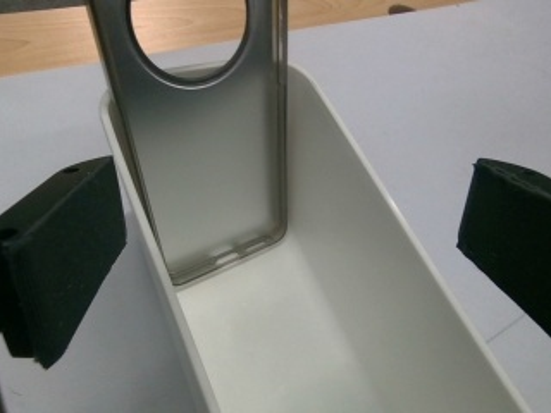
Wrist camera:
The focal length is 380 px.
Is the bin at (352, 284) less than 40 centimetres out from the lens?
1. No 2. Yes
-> 2. Yes
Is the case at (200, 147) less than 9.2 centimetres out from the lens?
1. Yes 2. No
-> 2. No
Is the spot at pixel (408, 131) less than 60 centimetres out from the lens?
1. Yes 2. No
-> 1. Yes
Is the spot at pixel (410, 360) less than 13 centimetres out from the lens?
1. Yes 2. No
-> 2. No
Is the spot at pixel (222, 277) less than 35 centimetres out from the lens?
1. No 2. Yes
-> 2. Yes
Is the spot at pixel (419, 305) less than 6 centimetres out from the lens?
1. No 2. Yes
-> 1. No
